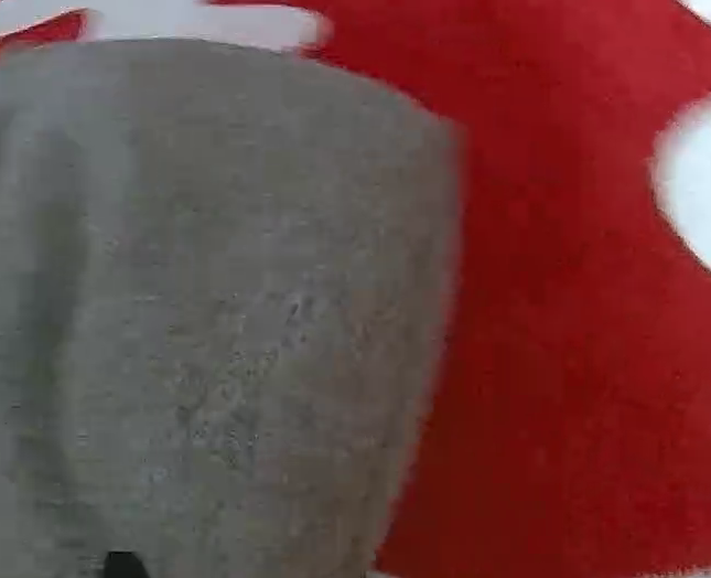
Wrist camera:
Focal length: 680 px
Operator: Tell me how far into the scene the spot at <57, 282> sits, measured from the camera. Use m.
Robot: 0.125
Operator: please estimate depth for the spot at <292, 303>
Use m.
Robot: 0.114
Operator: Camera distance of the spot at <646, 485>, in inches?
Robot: 4.8
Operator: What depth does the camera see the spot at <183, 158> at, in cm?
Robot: 12.4
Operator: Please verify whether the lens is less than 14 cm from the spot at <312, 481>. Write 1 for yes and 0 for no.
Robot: 1
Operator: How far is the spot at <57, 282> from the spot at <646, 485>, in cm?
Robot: 12.3
